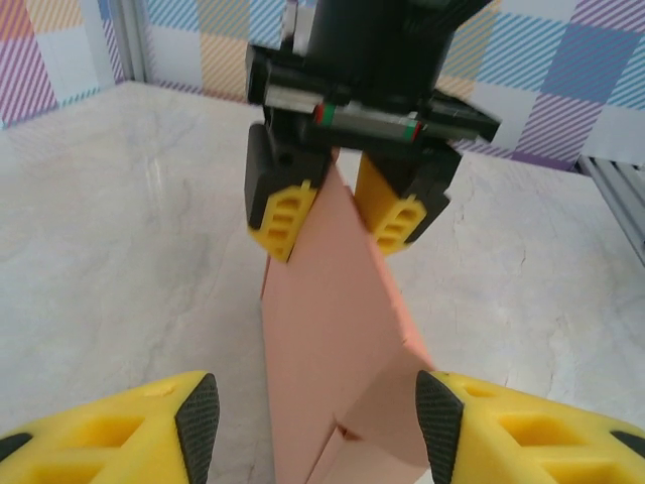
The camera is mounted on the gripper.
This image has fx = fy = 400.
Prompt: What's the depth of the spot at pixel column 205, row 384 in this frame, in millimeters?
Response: approximately 84 millimeters

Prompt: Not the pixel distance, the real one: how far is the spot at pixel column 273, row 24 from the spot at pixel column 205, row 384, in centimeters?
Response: approximately 63.4 centimeters

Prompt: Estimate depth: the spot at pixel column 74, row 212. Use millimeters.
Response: approximately 352 millimeters

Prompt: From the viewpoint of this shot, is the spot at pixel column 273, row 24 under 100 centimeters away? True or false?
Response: true

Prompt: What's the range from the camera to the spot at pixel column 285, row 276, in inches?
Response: approximately 8.2 inches

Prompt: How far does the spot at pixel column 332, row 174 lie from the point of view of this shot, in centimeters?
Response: approximately 16.2 centimeters

